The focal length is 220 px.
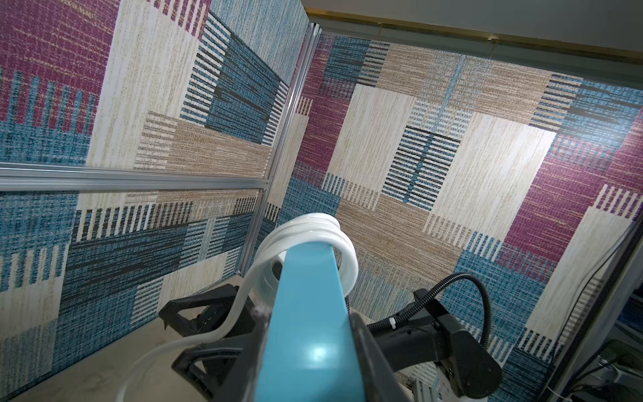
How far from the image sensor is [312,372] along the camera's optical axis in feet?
0.24

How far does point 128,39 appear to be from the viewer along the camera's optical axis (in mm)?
350

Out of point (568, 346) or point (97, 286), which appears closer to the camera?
point (97, 286)

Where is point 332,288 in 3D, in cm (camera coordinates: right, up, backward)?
(1.1, -4.4, -11.4)

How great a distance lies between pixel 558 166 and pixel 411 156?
1.201ft

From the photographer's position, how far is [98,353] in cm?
47.6

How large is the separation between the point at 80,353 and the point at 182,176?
40.1 cm

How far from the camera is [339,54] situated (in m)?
0.80

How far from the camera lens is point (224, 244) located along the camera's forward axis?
0.80m

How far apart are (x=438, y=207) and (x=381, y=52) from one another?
0.51 metres

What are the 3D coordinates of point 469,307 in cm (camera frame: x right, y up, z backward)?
(48.2, -31.9, -68.3)

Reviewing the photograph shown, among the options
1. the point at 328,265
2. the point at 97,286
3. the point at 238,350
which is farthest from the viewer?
the point at 97,286

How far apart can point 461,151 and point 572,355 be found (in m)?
0.59

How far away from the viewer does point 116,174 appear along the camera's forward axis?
38.8 cm

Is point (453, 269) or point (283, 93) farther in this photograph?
point (283, 93)

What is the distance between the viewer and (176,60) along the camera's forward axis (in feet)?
1.43

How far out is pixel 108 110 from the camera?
14.32 inches

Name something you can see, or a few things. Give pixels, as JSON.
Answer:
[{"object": "power strip", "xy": [309, 330]}, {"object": "white cord", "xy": [313, 229]}]
